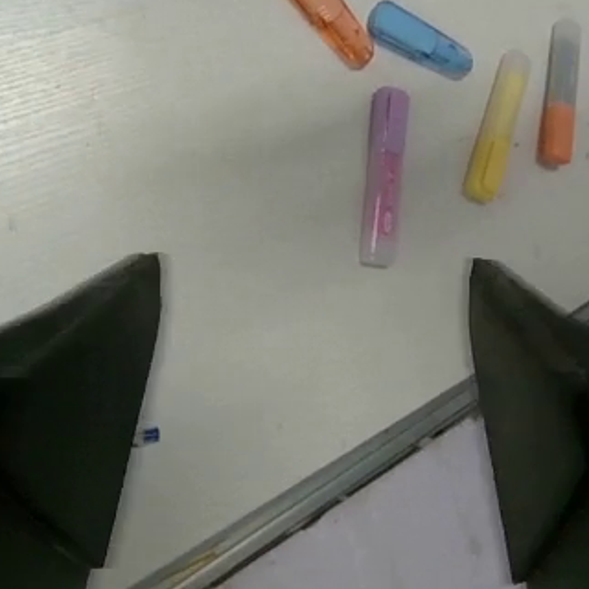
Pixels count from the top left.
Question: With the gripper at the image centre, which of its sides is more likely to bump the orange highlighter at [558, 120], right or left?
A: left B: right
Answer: B

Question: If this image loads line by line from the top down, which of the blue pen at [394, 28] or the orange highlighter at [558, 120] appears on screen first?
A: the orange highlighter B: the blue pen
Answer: B

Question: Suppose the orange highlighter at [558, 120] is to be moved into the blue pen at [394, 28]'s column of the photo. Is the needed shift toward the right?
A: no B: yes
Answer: A

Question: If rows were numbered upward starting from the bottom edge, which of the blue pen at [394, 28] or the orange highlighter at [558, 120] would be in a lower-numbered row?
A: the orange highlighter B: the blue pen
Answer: A

